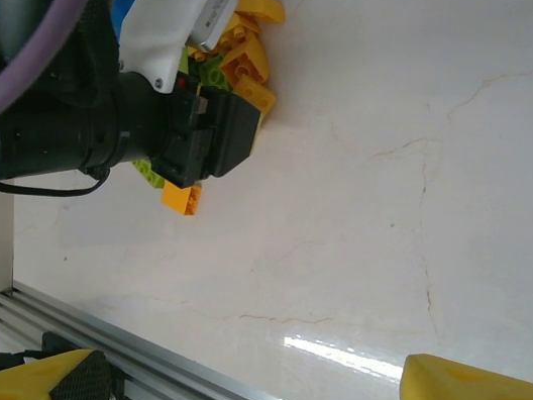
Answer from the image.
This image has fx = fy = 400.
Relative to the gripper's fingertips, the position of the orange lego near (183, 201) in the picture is higher.
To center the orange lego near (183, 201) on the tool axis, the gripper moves 6.9 cm to the left and 8.4 cm down.
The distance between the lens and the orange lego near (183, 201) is 40.0 cm.
